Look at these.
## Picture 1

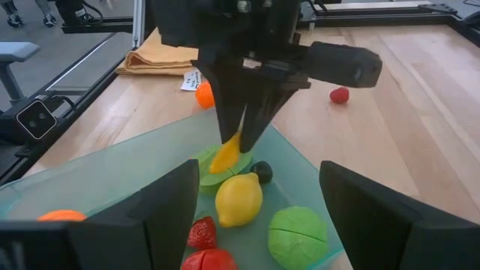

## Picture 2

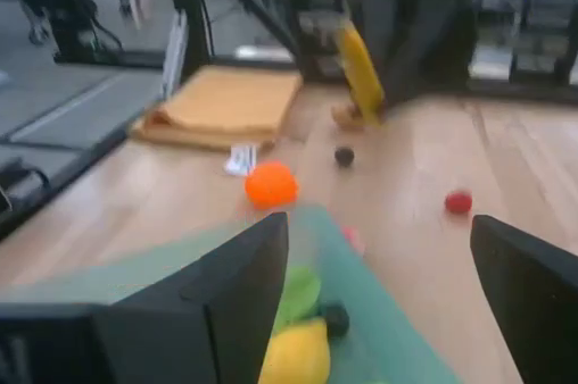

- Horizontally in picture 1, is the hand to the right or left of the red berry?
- left
